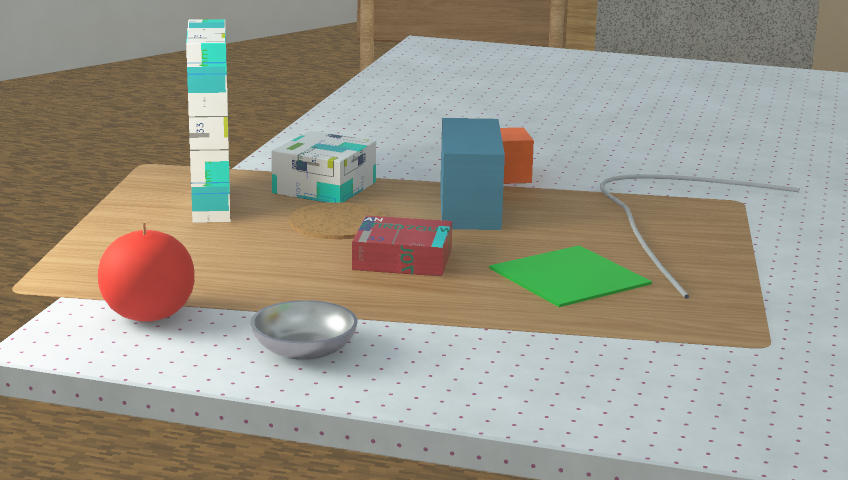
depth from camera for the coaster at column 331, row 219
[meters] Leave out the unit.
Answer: 1.49
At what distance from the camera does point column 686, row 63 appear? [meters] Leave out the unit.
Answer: 2.13
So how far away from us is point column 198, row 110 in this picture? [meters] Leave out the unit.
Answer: 1.44
